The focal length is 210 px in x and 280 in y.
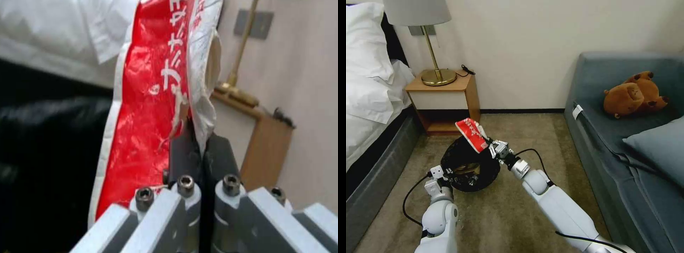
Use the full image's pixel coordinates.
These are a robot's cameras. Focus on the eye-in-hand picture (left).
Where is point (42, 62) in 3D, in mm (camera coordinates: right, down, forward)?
(-349, -133, 583)

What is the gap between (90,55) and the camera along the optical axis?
0.63 metres

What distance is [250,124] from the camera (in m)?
0.58

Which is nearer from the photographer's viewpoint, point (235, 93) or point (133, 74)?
point (133, 74)

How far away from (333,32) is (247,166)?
532 mm

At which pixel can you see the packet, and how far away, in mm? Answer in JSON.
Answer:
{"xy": [151, 94], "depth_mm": 171}

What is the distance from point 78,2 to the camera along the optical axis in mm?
603

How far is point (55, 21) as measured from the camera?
570 millimetres

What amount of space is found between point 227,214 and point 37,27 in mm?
626

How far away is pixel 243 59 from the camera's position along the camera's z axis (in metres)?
0.99

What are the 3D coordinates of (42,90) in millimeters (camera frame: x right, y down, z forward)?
(-370, -80, 621)

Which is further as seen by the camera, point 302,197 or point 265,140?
point 302,197

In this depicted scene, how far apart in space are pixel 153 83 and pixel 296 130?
80.4 centimetres

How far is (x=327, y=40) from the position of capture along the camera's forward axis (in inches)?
29.45

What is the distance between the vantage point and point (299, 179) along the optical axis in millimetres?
760

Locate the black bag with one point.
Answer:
(30, 149)

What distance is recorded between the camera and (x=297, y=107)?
0.80 metres

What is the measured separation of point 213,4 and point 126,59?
0.287 feet

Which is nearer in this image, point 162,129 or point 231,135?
point 162,129
